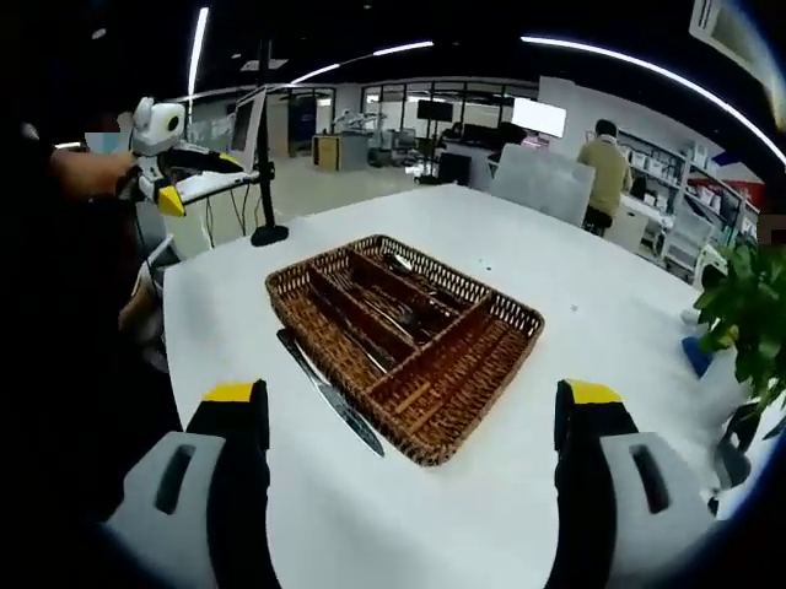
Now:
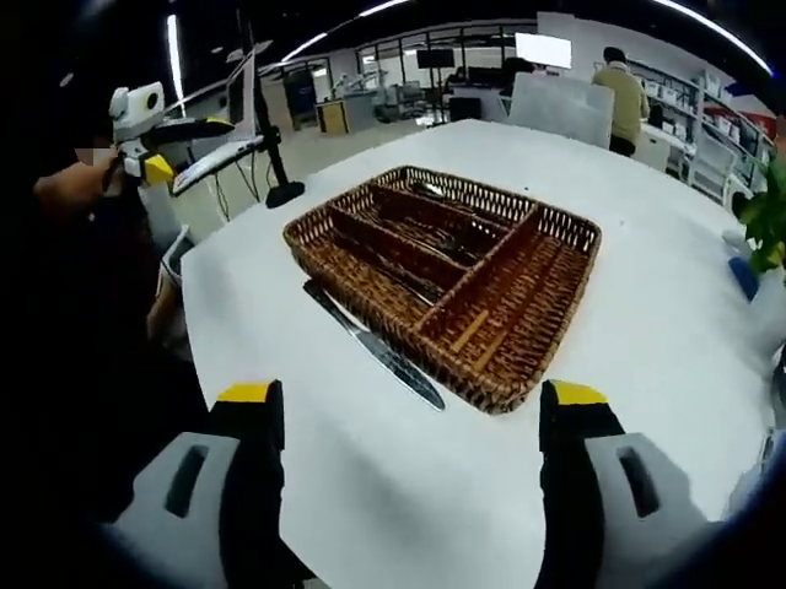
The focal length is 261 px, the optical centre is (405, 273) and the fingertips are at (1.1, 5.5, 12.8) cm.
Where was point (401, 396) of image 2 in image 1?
[350, 441]
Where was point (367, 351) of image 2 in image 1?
[326, 401]
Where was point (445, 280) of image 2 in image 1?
[398, 352]
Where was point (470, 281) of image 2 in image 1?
[418, 358]
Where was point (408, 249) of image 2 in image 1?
[370, 321]
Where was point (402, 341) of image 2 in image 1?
[355, 399]
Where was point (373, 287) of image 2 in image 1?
[337, 347]
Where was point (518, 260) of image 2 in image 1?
[466, 341]
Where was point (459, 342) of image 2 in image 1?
[402, 406]
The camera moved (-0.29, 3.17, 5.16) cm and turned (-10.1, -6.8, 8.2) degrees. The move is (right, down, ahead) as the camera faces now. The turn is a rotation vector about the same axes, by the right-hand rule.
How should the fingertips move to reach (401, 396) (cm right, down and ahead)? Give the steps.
Match in image 1: (350, 441)
Lens distortion: too large to triangulate
Depth by eye: about 20.0 cm
Right of the camera: about -0.3 cm
Down from the camera: about 10.3 cm
From the fingertips = (right, down, depth) - fingertips = (-0.3, 10.3, 20.0) - (1.1, 5.5, 12.8) = (-1.4, 4.8, 7.2) cm
Between the fingers? no
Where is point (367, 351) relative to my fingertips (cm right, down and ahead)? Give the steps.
Match in image 1: (326, 401)
Lens distortion: too large to triangulate
Depth by eye: about 23.7 cm
Right of the camera: about -3.6 cm
Down from the camera: about 7.4 cm
From the fingertips = (right, down, depth) - fingertips = (-3.6, 7.4, 23.7) - (1.1, 5.5, 12.8) = (-4.7, 1.9, 10.9) cm
Between the fingers? no
